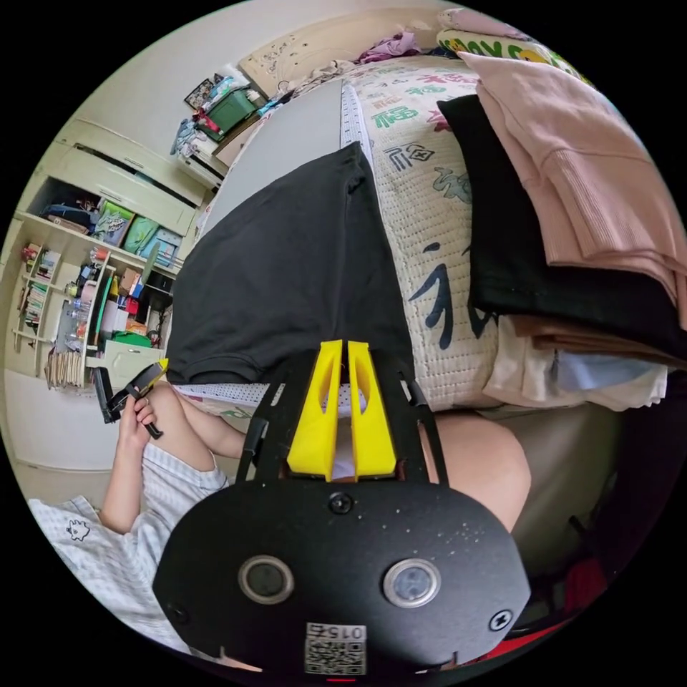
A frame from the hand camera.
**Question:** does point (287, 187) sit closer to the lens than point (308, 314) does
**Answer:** No.

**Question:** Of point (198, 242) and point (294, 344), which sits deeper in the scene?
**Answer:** Point (198, 242).

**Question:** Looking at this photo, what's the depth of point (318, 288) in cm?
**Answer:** 19.1 centimetres.

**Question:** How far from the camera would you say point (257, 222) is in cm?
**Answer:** 27.0 centimetres.

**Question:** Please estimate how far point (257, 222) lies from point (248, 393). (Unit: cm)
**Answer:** 26.2 centimetres.

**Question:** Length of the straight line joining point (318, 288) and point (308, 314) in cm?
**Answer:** 2.7 centimetres.

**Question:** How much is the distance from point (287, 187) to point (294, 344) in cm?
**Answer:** 25.8 centimetres.

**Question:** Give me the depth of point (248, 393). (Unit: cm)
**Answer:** 25.1 centimetres.

